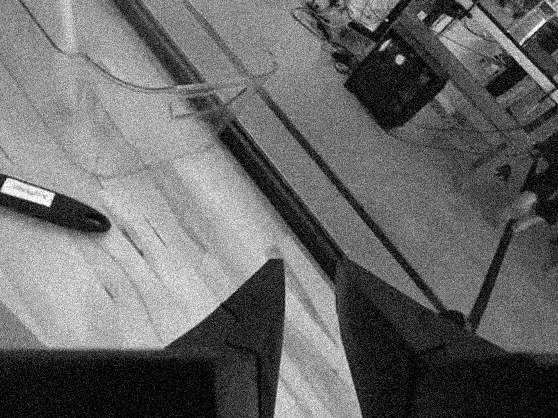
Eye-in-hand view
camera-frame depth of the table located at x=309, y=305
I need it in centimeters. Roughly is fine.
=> 34 centimetres
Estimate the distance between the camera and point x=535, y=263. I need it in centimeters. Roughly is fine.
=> 287 centimetres
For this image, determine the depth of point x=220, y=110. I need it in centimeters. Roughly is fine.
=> 32 centimetres
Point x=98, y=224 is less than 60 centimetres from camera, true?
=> yes
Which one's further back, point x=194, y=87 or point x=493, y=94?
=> point x=493, y=94
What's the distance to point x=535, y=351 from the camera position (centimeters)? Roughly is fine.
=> 217 centimetres
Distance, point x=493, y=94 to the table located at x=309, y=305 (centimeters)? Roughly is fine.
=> 287 centimetres
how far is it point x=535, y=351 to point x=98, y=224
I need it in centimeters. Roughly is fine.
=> 262 centimetres
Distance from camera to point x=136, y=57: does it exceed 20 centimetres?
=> yes
